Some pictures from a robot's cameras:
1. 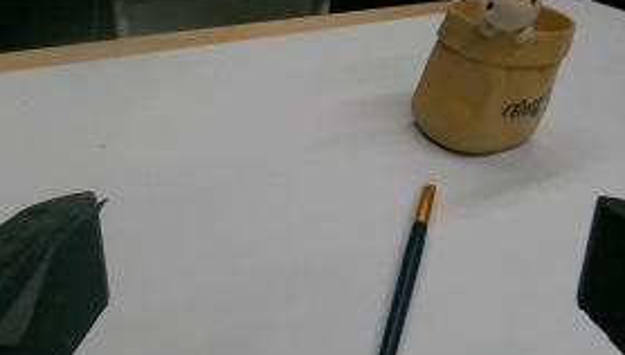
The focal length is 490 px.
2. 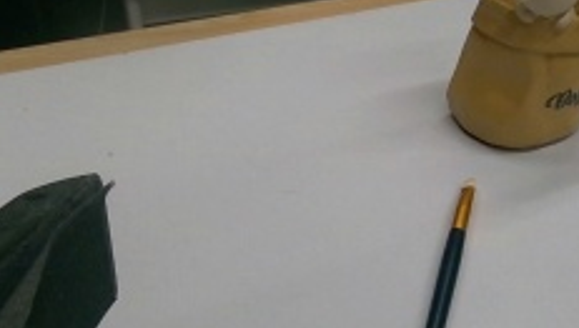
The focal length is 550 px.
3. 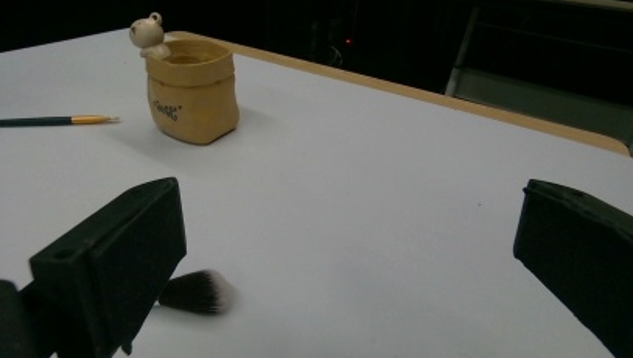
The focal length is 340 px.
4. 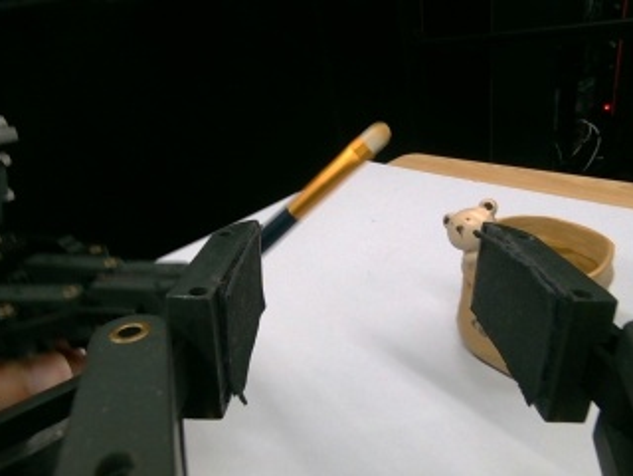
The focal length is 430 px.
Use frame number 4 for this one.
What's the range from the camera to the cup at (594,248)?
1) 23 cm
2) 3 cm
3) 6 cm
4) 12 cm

1

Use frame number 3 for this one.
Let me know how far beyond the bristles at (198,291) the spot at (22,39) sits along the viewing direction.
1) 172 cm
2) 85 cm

2

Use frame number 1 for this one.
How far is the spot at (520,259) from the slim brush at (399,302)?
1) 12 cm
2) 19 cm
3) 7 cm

3

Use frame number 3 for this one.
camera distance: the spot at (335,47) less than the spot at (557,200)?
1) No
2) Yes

1

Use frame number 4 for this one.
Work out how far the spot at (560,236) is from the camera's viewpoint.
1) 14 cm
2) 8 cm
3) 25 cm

3

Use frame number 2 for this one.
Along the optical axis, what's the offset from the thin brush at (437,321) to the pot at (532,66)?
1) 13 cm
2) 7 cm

2

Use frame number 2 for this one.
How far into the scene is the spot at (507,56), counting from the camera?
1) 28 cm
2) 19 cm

1

